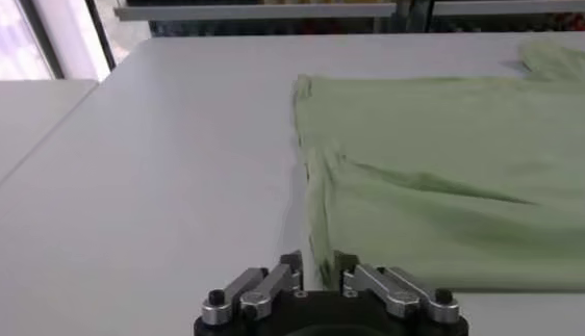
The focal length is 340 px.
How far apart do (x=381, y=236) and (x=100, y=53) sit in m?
1.918

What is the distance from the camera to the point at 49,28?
166.9cm

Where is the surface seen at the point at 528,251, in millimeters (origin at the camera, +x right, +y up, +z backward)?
(168, -59, -238)

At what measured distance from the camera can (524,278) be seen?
220mm

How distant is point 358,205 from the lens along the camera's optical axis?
0.272m

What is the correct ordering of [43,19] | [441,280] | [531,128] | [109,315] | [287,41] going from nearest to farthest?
[109,315] < [441,280] < [531,128] < [287,41] < [43,19]

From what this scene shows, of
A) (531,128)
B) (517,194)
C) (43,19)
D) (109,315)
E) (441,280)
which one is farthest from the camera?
(43,19)

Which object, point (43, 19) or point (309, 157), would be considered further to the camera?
point (43, 19)

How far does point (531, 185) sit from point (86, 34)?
1959mm

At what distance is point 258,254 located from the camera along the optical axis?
0.246 m

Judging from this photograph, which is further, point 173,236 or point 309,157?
point 309,157

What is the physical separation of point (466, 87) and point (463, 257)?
295 millimetres

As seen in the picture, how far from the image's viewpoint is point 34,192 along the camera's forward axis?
0.991ft

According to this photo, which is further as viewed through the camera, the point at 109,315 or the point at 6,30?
the point at 6,30

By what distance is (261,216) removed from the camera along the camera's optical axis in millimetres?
278

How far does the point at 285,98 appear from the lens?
0.449m

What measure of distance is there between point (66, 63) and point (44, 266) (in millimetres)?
1907

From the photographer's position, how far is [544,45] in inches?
21.33

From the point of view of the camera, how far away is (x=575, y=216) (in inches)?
9.80

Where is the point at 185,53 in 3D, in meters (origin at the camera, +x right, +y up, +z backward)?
(-0.176, 0.189, -0.574)

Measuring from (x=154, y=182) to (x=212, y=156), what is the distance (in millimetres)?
62

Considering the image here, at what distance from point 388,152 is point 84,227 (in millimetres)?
275

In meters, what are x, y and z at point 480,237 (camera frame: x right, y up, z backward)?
(0.137, -0.051, -0.245)
